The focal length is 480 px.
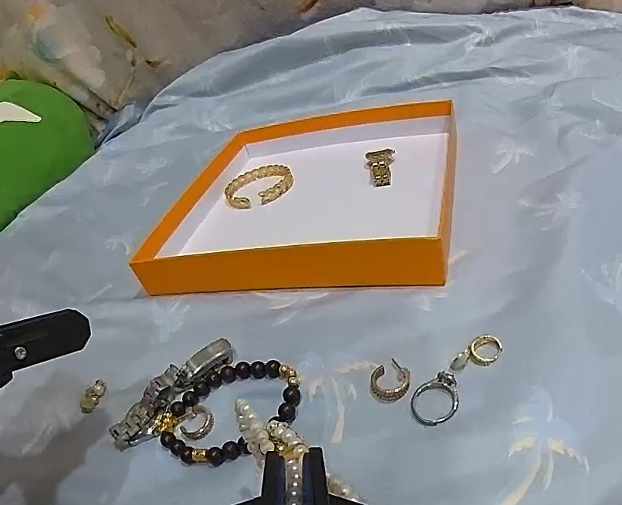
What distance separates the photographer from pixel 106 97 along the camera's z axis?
0.743m

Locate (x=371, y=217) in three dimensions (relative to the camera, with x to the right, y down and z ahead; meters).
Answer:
(0.041, -0.024, 0.325)

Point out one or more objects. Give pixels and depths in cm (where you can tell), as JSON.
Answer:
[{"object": "black bead bracelet", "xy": [246, 406]}, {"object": "gold cuff bracelet", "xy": [259, 184]}, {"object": "silver watch", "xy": [177, 387], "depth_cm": 23.2}, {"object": "small gold earring", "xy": [92, 398], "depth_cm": 25.2}, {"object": "pearl necklace", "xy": [285, 449]}, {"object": "silver ring", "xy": [435, 402]}]

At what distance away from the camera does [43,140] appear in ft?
2.180

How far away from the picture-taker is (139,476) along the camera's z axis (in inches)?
7.84

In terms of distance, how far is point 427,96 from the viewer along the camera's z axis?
1.589 feet

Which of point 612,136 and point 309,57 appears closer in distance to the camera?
point 612,136

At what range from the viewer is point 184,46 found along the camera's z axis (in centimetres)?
67.0

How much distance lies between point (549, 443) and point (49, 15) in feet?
2.710

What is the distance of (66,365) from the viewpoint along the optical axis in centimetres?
29.0

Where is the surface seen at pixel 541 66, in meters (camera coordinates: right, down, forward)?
(0.242, -0.210, 0.445)

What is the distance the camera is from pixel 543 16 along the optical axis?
0.514 meters

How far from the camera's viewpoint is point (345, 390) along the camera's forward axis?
0.688 ft

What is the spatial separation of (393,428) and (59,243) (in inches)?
17.31

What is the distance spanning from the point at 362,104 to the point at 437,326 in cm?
35.4

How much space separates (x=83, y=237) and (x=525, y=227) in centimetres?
41.6

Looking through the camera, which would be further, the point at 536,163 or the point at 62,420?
the point at 536,163

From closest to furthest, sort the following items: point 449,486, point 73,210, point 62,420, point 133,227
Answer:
point 449,486 → point 62,420 → point 133,227 → point 73,210
